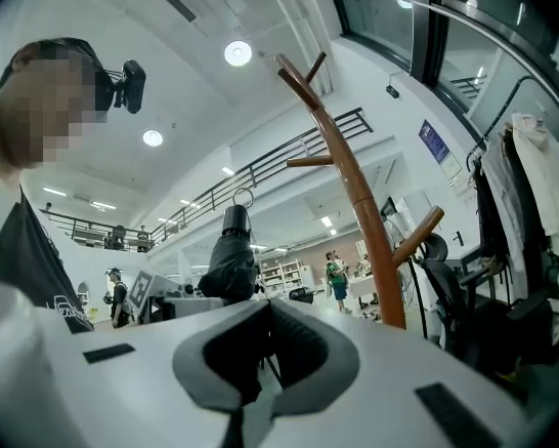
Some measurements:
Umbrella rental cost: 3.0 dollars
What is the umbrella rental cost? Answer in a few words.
3.0 dollars
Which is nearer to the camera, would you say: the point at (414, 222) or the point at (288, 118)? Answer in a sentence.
The point at (414, 222) is closest.
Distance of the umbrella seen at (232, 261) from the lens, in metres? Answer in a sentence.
I'd say 0.18 m.
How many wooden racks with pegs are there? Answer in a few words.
Just one
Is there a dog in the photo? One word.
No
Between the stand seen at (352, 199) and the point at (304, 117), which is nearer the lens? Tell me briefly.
The stand seen at (352, 199), by the look of it.
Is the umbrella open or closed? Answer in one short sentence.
The umbrella is closed.
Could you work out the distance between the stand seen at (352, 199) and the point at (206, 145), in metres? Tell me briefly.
~5.22 m
